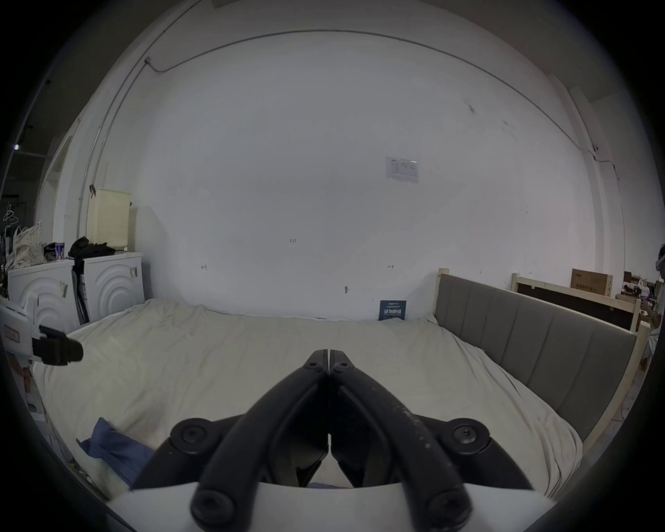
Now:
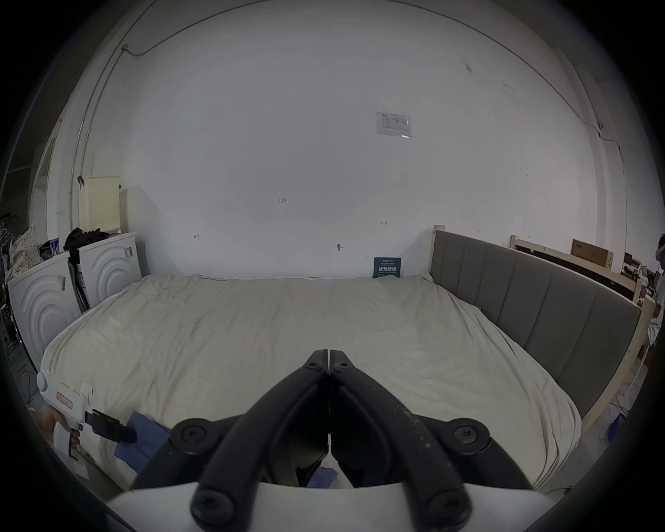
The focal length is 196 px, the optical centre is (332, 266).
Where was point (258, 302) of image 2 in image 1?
[266, 341]
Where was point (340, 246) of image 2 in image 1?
[348, 289]
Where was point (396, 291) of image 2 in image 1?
[401, 333]
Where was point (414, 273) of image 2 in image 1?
[419, 315]
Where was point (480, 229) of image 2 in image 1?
[482, 270]
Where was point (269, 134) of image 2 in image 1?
[283, 173]
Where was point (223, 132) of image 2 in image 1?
[238, 166]
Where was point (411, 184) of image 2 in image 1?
[418, 228]
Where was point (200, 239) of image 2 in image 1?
[208, 270]
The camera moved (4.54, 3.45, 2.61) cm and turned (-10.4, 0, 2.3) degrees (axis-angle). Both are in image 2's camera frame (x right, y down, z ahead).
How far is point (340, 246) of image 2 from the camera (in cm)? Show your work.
Same point in image 1: (348, 289)
Lens distortion: small
Corrected for the turn = (348, 289) rotated by (10.4, 0, -2.3) degrees = (348, 253)
Parallax in x = 348 - 340 = 8 px, too small to triangulate
Estimated depth: about 119.1 cm
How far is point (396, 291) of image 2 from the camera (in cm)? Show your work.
Same point in image 1: (401, 333)
Lens distortion: small
Corrected for the turn = (401, 333) rotated by (10.4, 0, -2.3) degrees = (400, 293)
Parallax in x = 400 - 396 = 4 px, too small to triangulate
Estimated depth: about 94.2 cm
